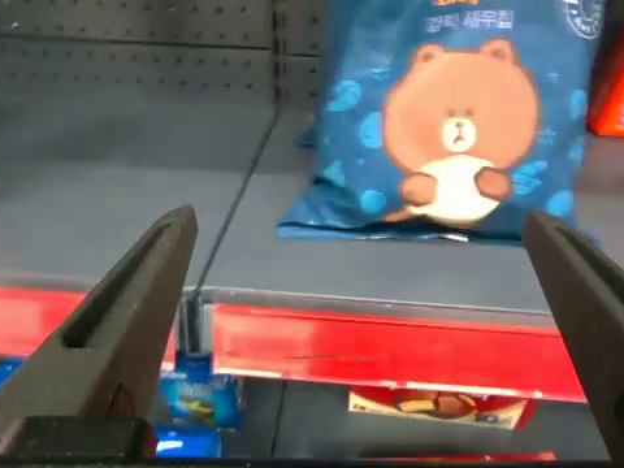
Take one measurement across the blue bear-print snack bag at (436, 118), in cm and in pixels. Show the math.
Physical size ≈ 16.4 cm
Edges: (317, 117), (584, 120)
Size in pixels = √((584 − 317)² + (120 − 117)²) = 267 px
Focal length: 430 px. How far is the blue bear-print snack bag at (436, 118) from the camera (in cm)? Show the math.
Depth = focal length × physical size ÷ size in pixels = 430 × 16.4 ÷ 267 = 26.4 cm
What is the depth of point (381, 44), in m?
0.260
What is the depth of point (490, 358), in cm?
23.8
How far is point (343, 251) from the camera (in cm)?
27.6
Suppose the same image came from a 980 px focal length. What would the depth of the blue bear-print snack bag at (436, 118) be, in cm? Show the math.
Depth = focal length × physical size ÷ size in pixels = 980 × 16.4 ÷ 267 = 60.2 cm
